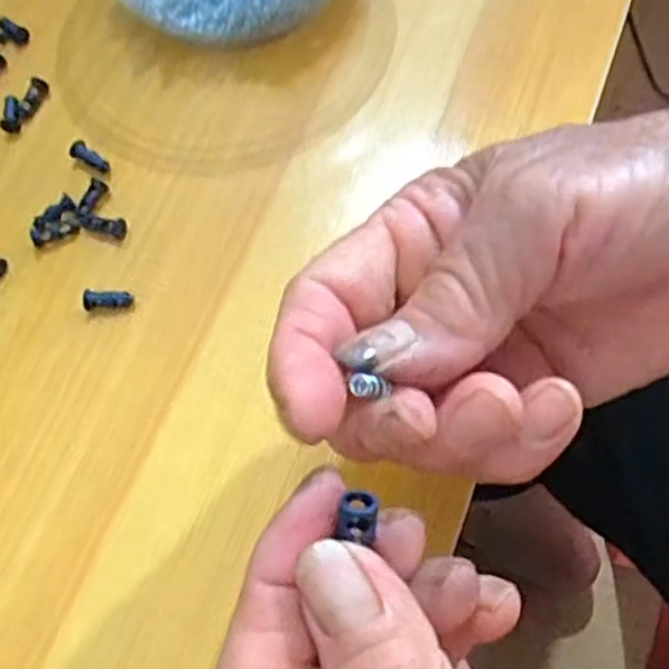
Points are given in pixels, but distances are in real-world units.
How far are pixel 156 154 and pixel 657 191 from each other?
0.195 meters

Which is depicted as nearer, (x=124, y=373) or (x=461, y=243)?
(x=461, y=243)

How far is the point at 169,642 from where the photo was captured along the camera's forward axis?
224 mm

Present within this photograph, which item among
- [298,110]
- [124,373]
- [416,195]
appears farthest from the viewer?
[298,110]

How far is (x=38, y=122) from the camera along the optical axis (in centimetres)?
30.9

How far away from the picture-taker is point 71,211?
287 mm

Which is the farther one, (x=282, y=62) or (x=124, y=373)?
(x=282, y=62)

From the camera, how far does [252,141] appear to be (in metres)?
0.297

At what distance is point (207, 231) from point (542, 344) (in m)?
0.136

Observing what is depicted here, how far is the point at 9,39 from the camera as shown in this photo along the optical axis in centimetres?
32.7

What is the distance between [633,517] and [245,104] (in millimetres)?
250

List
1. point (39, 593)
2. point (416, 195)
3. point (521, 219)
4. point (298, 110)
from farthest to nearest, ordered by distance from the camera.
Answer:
point (298, 110)
point (39, 593)
point (416, 195)
point (521, 219)

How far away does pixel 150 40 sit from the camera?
0.321 m

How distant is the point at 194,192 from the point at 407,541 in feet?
0.572

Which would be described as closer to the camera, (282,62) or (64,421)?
(64,421)

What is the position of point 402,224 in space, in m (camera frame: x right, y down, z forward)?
(0.017, -0.027, 0.191)

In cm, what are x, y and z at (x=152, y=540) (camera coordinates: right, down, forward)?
(-5.5, 6.2, 23.5)

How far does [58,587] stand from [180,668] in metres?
0.044

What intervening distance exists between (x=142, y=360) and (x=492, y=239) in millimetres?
138

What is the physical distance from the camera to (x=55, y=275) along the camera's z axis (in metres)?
0.277

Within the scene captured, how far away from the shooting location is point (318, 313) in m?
0.172

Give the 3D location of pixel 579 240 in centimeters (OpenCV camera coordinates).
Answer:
(5.3, -2.0, 16.5)

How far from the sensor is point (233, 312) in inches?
10.48
